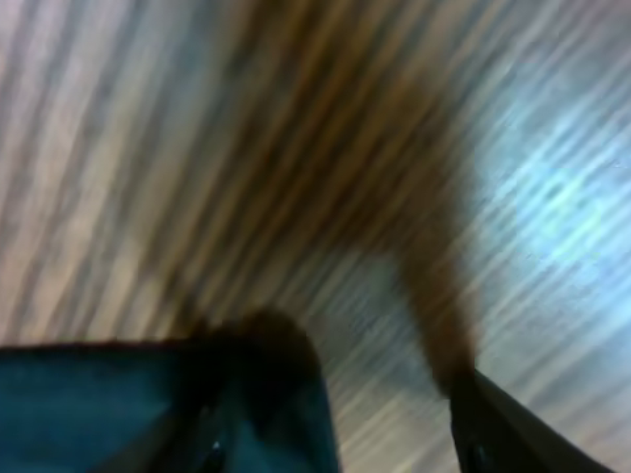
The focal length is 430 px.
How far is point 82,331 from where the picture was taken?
0.305 ft

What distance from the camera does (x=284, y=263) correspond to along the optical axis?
8.0 centimetres

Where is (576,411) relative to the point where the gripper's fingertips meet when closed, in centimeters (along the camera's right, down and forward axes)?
(5.6, 0.7, 0.2)

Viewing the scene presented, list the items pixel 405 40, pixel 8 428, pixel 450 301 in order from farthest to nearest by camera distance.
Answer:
pixel 8 428 > pixel 450 301 > pixel 405 40

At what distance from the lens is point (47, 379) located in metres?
0.096

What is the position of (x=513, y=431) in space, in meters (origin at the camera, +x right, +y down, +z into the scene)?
(0.030, 0.030, 0.062)

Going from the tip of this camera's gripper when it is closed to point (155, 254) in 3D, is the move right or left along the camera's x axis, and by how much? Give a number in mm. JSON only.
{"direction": "left", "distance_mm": 36}

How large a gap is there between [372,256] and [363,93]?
29 mm

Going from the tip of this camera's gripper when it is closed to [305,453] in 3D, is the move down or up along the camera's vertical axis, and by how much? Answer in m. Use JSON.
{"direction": "down", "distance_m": 0.019}

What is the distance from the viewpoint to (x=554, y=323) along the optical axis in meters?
0.083

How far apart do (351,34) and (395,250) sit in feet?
0.120

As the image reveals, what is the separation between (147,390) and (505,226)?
0.270ft

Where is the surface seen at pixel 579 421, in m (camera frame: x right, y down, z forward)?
(0.064, 0.045, 0.098)

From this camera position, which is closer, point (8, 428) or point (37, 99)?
point (37, 99)

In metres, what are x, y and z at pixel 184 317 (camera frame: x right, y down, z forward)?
(-0.026, 0.016, 0.089)

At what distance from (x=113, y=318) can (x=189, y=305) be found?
0.056ft

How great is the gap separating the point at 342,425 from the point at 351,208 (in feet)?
0.198

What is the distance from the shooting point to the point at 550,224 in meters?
0.071

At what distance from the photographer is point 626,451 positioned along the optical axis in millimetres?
103

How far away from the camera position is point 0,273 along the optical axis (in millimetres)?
86

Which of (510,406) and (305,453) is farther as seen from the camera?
(305,453)

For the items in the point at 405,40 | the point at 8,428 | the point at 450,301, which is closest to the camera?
the point at 405,40

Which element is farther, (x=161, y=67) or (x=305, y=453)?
(x=305, y=453)

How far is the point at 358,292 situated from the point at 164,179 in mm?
40

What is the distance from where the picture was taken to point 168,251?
0.081 meters

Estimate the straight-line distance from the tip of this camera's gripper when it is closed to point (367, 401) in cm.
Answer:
0.8

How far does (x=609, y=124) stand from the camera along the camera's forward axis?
0.061m
